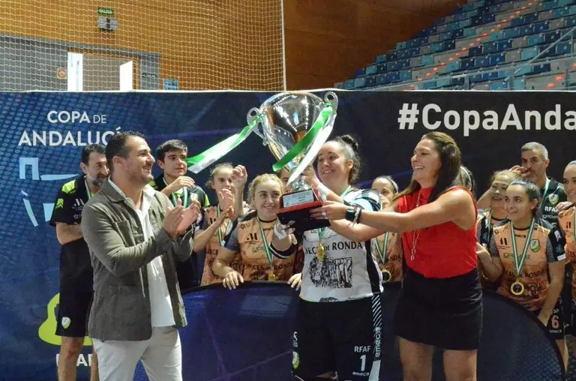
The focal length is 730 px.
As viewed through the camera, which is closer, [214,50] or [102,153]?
[102,153]

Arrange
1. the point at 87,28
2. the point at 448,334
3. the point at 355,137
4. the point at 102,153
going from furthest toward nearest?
the point at 87,28 > the point at 355,137 > the point at 102,153 > the point at 448,334

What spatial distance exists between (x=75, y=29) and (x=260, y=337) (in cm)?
968

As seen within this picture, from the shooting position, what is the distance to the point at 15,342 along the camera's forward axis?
5711 mm

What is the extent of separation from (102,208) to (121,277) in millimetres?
308

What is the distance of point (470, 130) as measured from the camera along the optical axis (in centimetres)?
558

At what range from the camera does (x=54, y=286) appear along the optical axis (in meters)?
5.74

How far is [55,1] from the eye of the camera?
12089mm

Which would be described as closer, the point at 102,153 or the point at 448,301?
the point at 448,301

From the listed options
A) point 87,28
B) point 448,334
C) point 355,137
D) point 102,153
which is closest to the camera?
point 448,334

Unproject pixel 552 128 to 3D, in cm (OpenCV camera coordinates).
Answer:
(203, -47, 556)

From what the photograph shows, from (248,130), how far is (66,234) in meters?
1.98

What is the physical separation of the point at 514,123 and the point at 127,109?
3004 mm

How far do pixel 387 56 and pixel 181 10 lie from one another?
5.34 m

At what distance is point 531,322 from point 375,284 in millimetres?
932

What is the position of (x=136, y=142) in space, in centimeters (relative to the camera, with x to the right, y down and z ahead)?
(-64, -20, 314)

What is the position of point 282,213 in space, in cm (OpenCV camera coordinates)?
(-2, 8, 265)

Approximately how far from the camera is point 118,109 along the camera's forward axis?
5.75 metres

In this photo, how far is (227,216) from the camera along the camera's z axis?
3.90 meters

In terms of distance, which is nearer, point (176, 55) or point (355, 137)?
point (355, 137)

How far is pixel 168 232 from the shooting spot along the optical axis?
300cm

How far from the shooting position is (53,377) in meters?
5.76

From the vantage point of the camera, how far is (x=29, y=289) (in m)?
5.73
